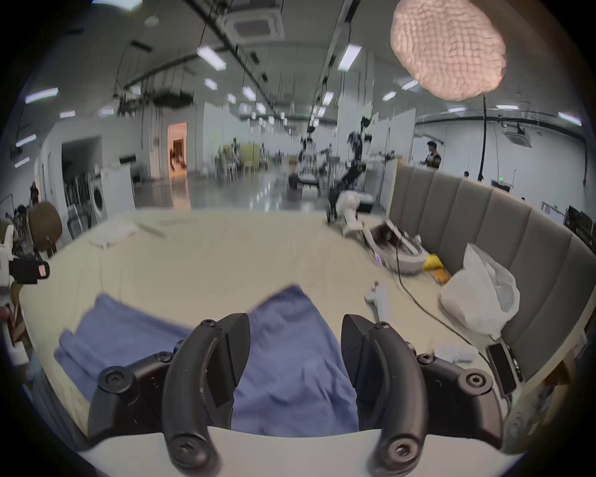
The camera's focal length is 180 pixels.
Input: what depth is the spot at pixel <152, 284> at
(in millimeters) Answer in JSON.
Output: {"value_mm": 369}
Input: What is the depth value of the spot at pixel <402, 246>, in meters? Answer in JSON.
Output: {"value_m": 0.54}
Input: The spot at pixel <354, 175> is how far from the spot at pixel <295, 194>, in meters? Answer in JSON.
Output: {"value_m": 1.45}
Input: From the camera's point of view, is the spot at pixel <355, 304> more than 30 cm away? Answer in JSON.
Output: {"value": true}
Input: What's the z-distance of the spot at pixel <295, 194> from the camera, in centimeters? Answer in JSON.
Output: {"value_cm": 361}
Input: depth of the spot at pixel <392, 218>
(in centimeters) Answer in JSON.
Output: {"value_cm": 96}
